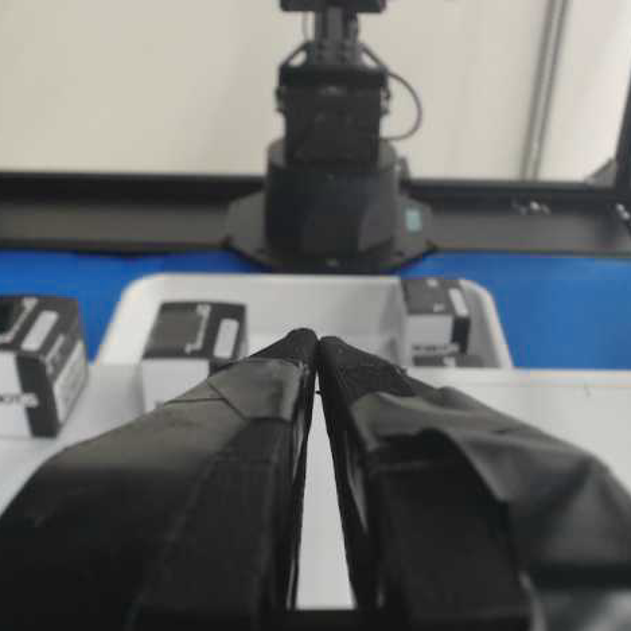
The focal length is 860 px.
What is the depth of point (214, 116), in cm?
153.3
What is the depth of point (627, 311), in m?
0.693
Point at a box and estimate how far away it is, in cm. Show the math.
Pixel: (22, 369)
Opposite edges: (18, 295), (18, 436)
Size in pixels = 436 - 295 = 141 px
True size ≈ 7.4 cm
Depth = focal length * true size / size in pixels = 860 * 7.4 / 141 = 45.1 cm
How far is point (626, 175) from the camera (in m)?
0.889
